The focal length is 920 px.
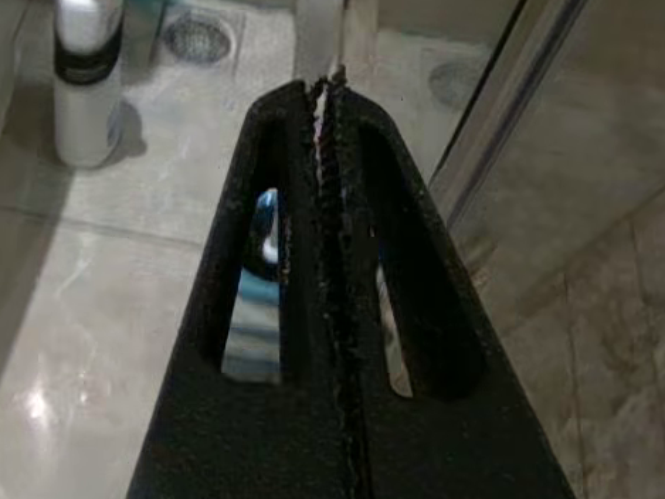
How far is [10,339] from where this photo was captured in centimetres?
80.6

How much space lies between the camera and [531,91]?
1.320 ft

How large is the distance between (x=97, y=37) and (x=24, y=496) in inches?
15.30

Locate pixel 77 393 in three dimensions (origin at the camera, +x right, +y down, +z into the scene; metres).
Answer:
(-0.224, 0.126, 0.796)

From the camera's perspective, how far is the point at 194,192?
3.068 ft

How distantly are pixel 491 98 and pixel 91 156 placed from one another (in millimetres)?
576

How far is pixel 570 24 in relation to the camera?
37.0cm

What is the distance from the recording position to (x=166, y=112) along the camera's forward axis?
3.224 ft

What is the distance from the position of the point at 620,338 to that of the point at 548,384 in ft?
0.335

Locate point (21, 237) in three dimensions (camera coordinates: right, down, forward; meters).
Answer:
(-0.300, -0.011, 0.861)

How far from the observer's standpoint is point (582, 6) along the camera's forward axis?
36.0 centimetres

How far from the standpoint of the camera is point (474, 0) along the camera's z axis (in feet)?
3.443

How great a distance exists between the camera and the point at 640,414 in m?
0.903

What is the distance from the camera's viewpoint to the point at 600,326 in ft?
3.115

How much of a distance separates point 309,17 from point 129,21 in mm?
587

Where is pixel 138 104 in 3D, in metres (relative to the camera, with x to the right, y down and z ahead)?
(-0.213, -0.159, 0.978)
